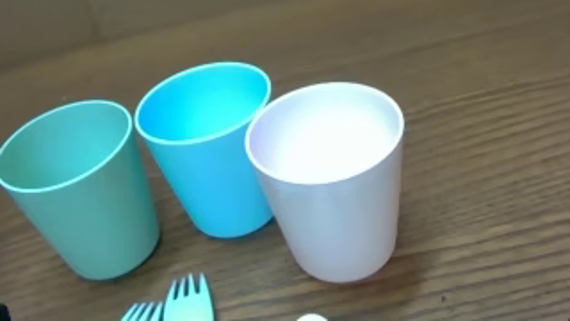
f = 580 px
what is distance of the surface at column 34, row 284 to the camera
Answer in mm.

349 millimetres or so.

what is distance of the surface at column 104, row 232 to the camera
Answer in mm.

308 millimetres or so.

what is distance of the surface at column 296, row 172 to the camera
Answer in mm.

306 millimetres or so.

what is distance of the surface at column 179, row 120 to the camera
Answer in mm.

346 millimetres or so.

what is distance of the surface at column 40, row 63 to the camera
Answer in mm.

600 millimetres or so.

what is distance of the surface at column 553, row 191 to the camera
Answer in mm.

330 millimetres or so.

